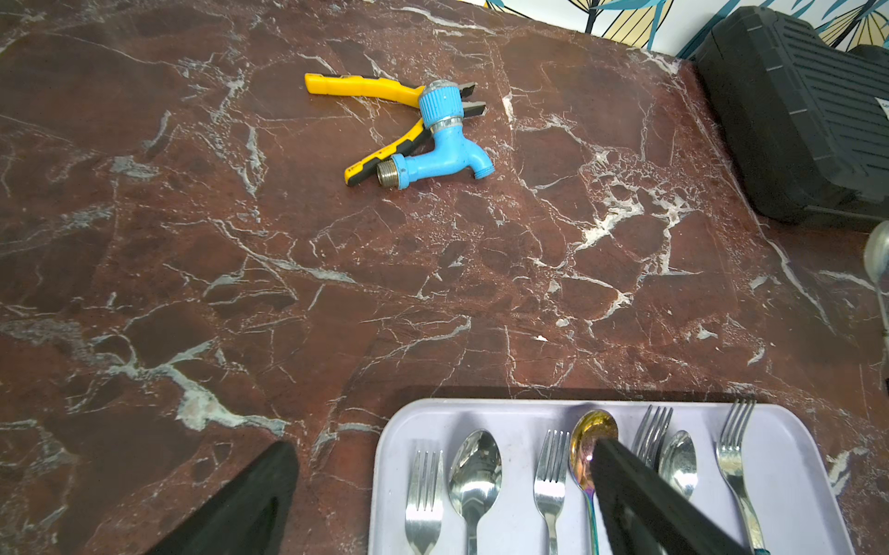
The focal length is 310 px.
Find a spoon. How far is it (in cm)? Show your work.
Position in the image: (477, 469)
Edge pixels: (449, 491), (498, 492)
Span in pixels = √((498 − 449)² + (492 − 491)²) = 49 px
Physical span ≈ 3.2 cm
Distance from the camera = focal length × physical span / span in pixels = 310 × 3.2 / 49 = 20.2 cm
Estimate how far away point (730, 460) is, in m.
0.26
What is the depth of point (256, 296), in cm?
22.8
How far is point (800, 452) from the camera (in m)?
0.28
